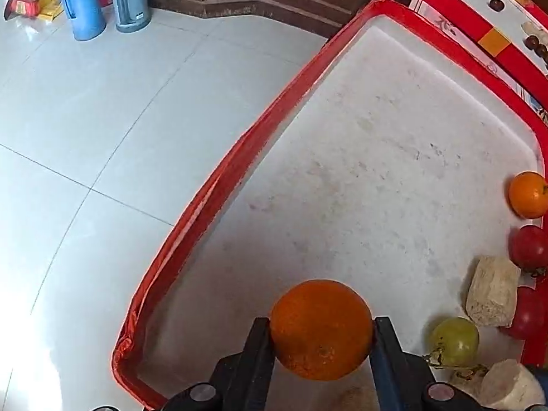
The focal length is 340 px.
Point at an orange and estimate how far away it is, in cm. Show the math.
Position in the image: (320, 324)
Opposite edges: (270, 330), (372, 330)
Apparent size = 372 - 270 = 102 px
True size ≈ 3.3 cm
Depth = focal length · true size / apparent size = 340 · 3.3 / 102 = 11.0 cm
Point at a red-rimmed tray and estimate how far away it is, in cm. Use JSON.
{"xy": [370, 178], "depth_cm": 19.1}
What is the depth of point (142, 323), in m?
0.112
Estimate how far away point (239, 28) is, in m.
1.216
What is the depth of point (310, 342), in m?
0.103
